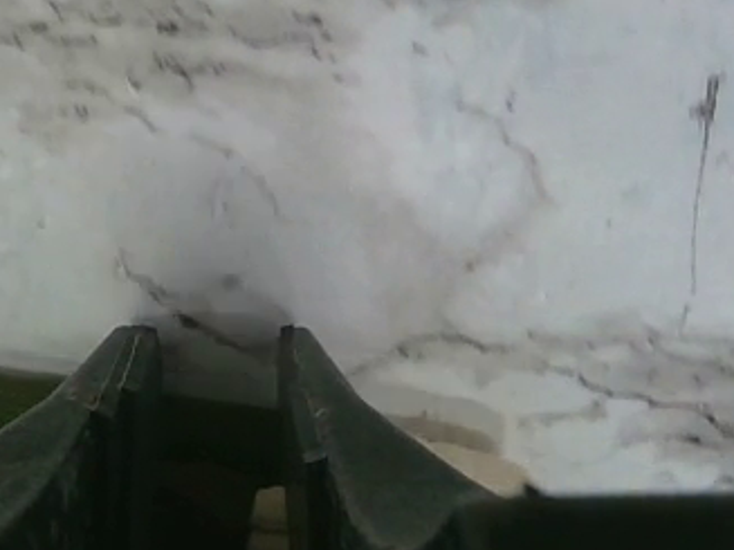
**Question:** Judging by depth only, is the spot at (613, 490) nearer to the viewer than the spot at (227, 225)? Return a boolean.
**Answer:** False

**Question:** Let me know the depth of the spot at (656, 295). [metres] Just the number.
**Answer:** 0.157

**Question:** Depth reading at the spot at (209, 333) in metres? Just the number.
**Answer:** 0.150

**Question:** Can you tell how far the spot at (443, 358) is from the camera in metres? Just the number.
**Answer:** 0.157

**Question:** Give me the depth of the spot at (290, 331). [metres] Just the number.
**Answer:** 0.141

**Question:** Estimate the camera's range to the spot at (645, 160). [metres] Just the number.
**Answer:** 0.147

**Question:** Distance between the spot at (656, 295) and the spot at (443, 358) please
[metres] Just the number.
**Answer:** 0.038

